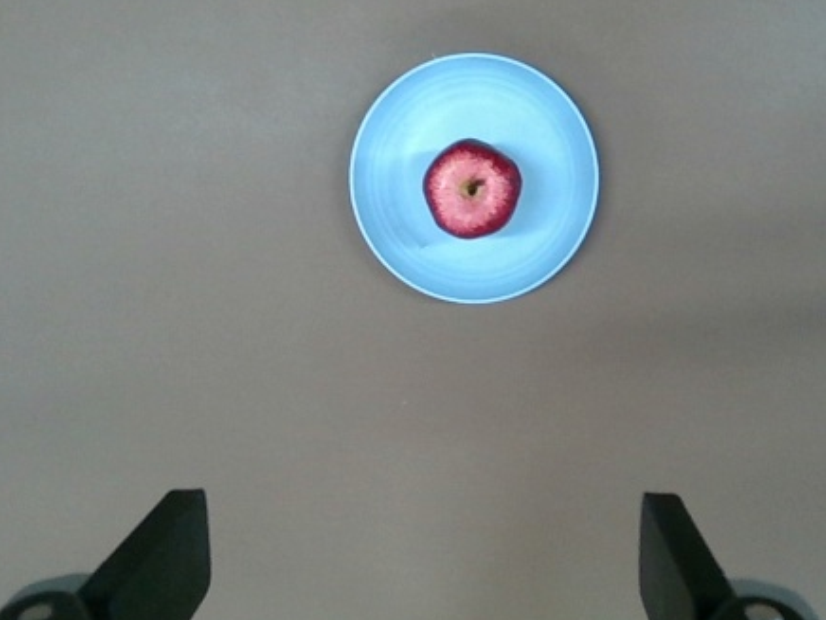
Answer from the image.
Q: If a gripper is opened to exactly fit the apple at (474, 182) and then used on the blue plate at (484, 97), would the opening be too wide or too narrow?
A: Too narrow
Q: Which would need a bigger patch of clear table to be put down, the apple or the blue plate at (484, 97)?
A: The blue plate
